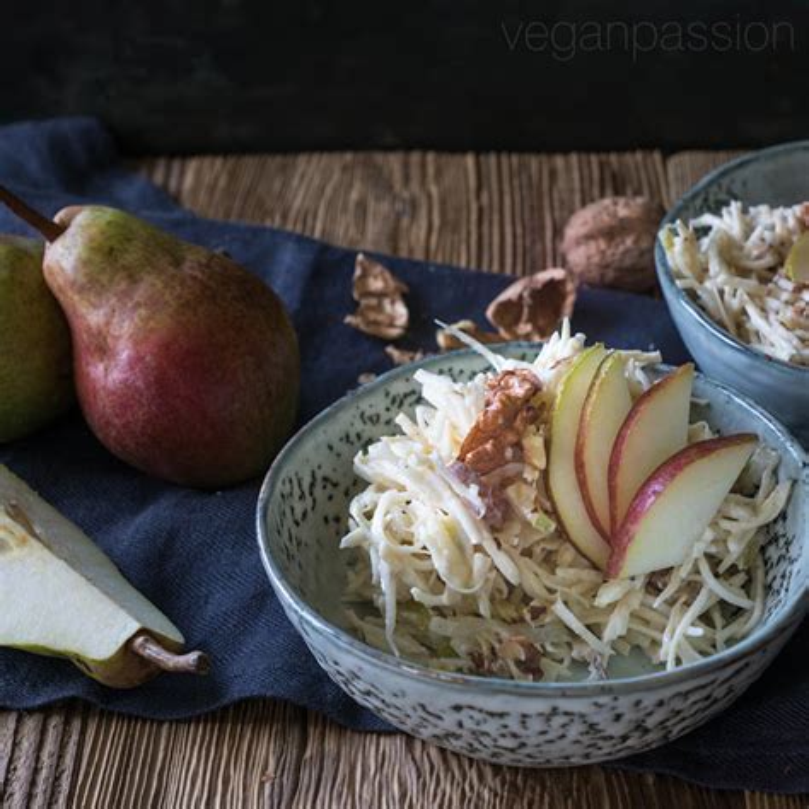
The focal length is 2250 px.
the white shredded salad at (526, 558) camera distance: 25 in
object length the whole pear at (174, 350): 4 in
the red-skinned apple slice at (567, 458) measured length: 2 in
physical length of the pear stem at (169, 657): 1 in
more distant of the whole walnut at (613, 243) / the pear stem at (169, 657): The whole walnut
